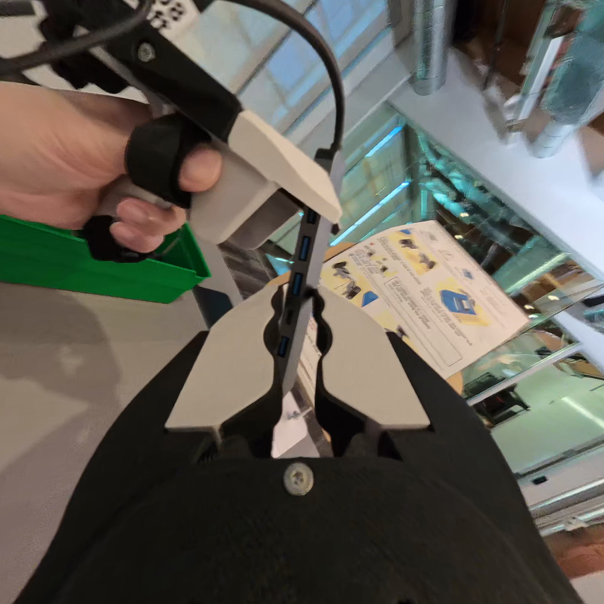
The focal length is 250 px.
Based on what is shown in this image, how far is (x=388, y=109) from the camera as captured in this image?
3.119 m

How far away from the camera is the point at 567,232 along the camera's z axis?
2095 mm

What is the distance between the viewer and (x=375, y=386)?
7.4 centimetres

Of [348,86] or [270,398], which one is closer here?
[270,398]

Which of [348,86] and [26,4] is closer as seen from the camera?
[26,4]

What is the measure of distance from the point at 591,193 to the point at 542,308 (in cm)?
150.8

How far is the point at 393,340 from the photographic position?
9.1 centimetres

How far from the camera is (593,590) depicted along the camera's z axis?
295.2 centimetres

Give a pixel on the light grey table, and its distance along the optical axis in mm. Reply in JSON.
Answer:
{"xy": [65, 376], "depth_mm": 279}

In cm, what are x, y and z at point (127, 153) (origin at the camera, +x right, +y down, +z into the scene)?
(-7.4, -6.2, 10.7)

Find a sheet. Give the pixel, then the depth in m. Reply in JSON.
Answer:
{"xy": [421, 294], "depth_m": 0.454}

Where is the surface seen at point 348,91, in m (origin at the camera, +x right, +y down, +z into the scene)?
(0.547, -2.505, 3.009)

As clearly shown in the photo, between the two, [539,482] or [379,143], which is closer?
[539,482]

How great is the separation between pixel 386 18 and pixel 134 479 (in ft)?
13.485

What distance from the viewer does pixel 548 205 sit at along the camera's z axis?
2.173 meters

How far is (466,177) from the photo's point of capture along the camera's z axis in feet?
10.483

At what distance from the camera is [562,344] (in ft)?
10.483

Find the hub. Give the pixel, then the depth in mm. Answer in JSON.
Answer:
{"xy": [295, 327], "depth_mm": 134}

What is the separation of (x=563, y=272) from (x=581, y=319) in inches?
25.05

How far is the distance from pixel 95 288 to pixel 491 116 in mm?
3480

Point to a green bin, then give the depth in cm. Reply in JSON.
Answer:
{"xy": [97, 271], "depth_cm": 32.6}
